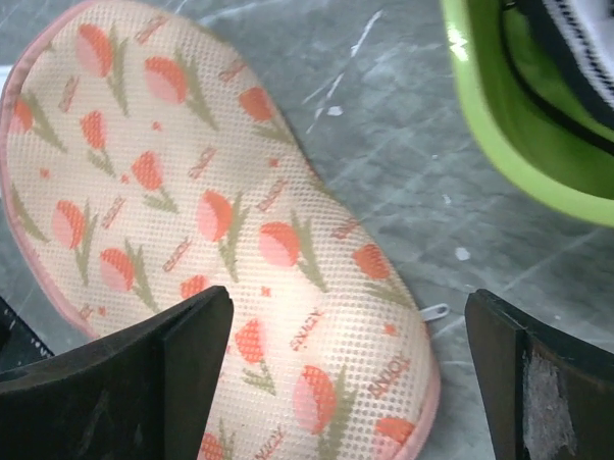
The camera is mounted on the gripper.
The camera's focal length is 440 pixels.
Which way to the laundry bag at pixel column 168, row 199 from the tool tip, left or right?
Left.
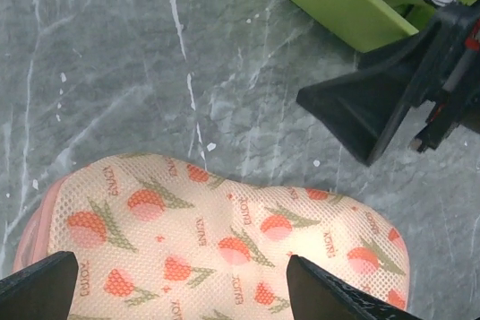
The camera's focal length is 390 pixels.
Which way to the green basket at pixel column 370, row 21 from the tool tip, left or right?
Right.
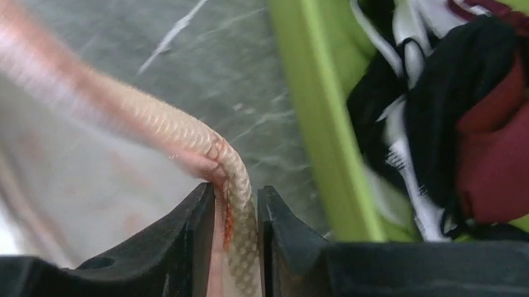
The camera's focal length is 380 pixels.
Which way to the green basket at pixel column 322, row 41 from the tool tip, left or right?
Right.
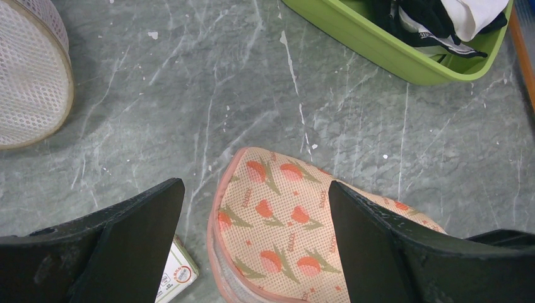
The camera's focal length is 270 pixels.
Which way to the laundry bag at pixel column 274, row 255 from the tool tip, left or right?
Right.
